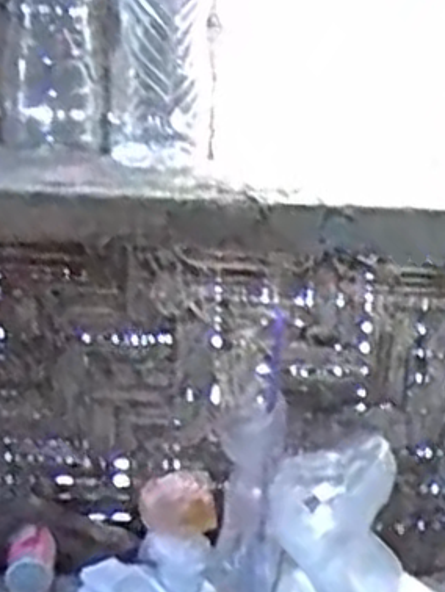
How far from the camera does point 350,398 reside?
79.5 centimetres

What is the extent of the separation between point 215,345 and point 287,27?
9.79 inches

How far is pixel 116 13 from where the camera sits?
0.644 m

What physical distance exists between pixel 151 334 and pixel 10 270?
0.113 metres

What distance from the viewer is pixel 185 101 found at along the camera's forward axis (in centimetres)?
67.1

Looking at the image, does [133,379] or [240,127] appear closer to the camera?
[240,127]

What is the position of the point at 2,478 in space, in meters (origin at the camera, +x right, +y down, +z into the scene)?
(-0.169, 0.141, 0.806)

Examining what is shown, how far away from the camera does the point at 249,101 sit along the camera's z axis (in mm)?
681

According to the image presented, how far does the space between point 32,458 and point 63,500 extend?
46 mm

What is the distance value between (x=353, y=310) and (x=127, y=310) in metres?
0.168

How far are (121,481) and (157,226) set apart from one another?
273mm

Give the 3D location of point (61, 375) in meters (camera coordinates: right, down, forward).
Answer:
(-0.121, 0.060, 0.787)

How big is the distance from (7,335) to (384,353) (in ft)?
0.929

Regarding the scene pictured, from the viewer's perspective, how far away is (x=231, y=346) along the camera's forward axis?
78.4 centimetres

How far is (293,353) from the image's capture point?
0.780m

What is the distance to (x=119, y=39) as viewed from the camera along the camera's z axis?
0.653m

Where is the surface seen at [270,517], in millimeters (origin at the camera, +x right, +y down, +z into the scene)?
(37, 170, 790)

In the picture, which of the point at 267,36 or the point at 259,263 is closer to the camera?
the point at 267,36

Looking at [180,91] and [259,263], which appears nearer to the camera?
[180,91]

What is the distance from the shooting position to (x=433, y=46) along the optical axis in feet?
2.217

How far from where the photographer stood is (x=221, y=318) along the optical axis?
77.4 centimetres
